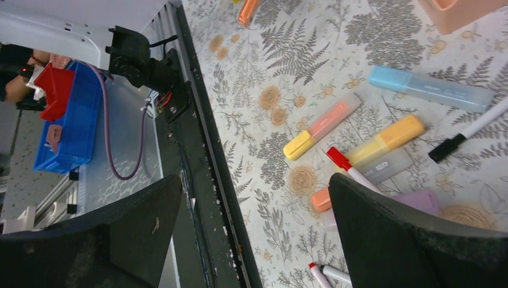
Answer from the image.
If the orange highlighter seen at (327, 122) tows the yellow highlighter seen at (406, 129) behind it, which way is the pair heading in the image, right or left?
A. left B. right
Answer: A
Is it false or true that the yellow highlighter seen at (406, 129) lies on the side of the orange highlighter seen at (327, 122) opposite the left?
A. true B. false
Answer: A
